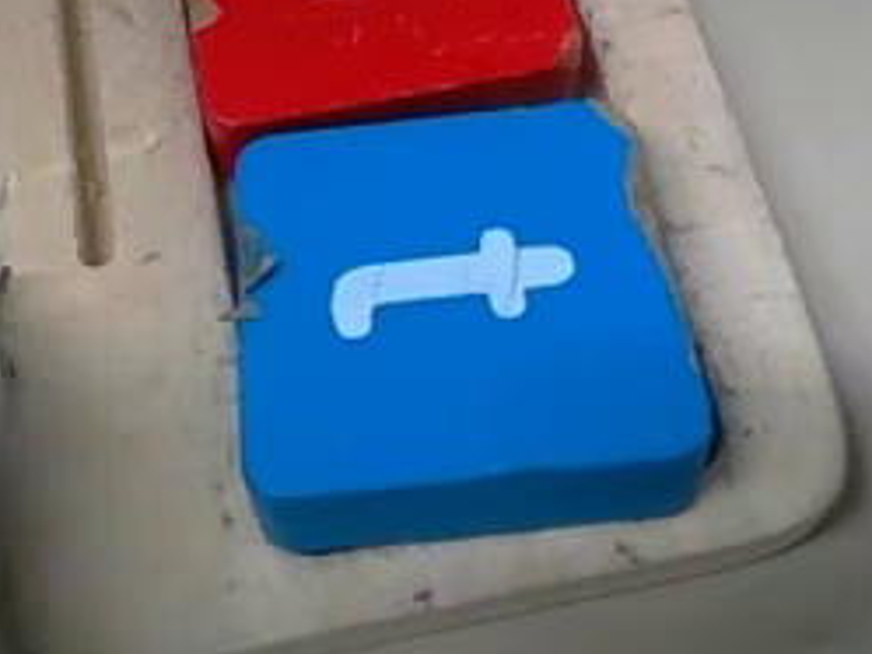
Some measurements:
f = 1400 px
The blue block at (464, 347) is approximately 0.030 m in width.
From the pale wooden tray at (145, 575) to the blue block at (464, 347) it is 0.028 m.
